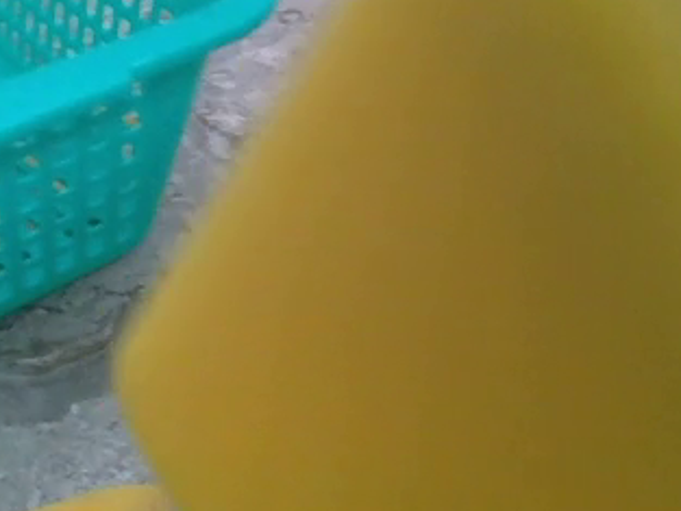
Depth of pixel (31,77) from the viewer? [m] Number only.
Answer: 0.19
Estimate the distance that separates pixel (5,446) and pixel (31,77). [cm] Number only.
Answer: 11
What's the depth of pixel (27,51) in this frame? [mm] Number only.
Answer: 337
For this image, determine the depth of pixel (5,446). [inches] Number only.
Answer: 10
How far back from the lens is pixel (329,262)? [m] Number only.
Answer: 0.04
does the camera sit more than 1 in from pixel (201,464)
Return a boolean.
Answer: True
